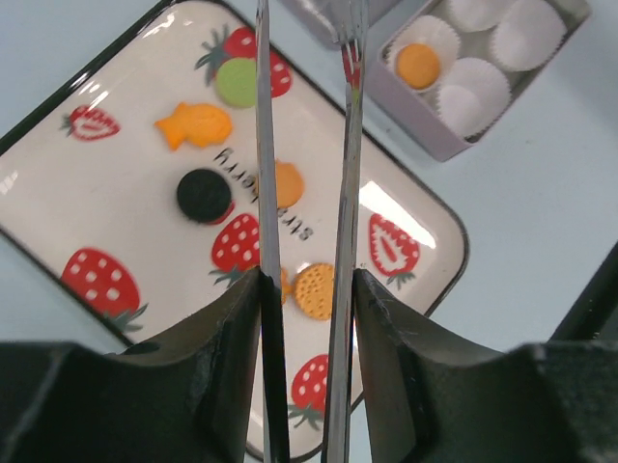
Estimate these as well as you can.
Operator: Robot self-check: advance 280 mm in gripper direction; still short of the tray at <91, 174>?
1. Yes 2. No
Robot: 2
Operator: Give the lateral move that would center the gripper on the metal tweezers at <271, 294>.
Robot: 13 mm left
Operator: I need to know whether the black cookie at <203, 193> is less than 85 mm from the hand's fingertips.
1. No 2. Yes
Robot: 1
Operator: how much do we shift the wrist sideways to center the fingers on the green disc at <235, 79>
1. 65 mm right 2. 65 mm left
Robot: 2
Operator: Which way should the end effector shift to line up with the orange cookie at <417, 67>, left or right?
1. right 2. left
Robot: 1
